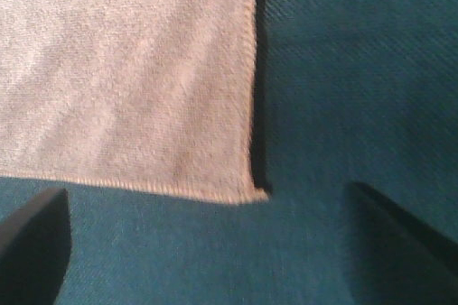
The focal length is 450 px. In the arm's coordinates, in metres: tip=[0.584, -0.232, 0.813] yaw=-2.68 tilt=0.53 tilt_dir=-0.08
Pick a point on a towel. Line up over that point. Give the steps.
Towel: pixel (92, 37)
Spot straight below the gripper: (270, 166)
Gap right in the image ≈ -0.089 m
Gap up in the image ≈ 0.052 m
Image right, in the arm's axes = (cos(yaw), sin(yaw)) = (cos(-2.68), sin(-2.68)) = (-0.895, -0.445)
Image up, in the arm's axes = (-sin(yaw), cos(yaw)) = (0.445, -0.895)
Move = gap right × image right + gap up × image up = -0.089 × (-0.895, -0.445) + 0.052 × (0.445, -0.895) = (0.103, -0.007) m
New position = tip + move = (0.584, -0.232) + (0.103, -0.007) = (0.687, -0.239) m
Length of the move = √(0.103² + (-0.007)²) = 0.103 m
Lined up before moving (within 0.02 m)? 0.103 ≥ 0.02, so no
